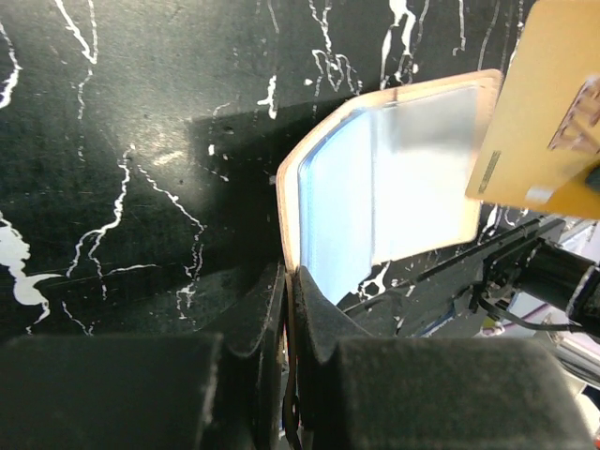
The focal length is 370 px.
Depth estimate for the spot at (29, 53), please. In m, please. The spot at (29, 53) sits about 0.095m away.
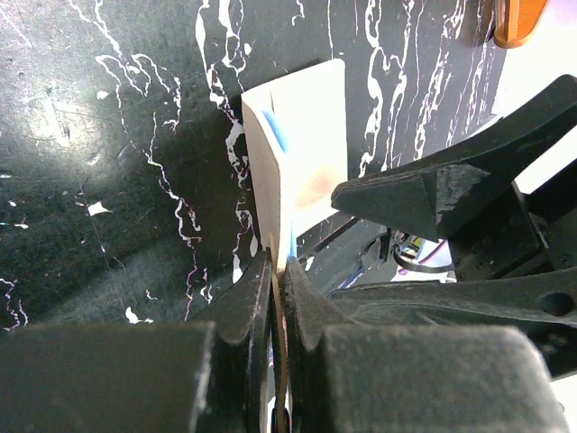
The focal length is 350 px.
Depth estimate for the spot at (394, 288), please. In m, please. The spot at (394, 288) sits about 0.139m away.
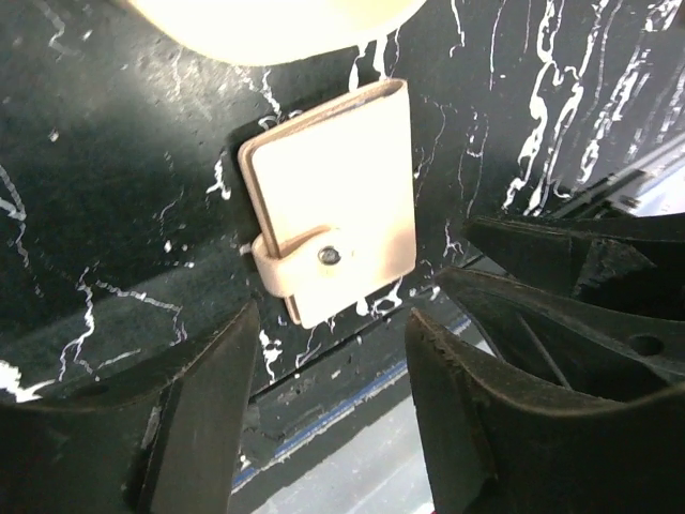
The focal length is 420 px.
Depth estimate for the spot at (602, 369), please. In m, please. The spot at (602, 369) sits about 0.160m away.
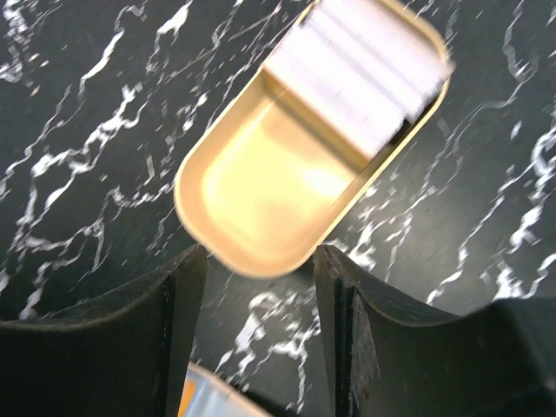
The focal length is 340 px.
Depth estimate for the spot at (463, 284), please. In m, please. The spot at (463, 284) sits about 0.237m away.
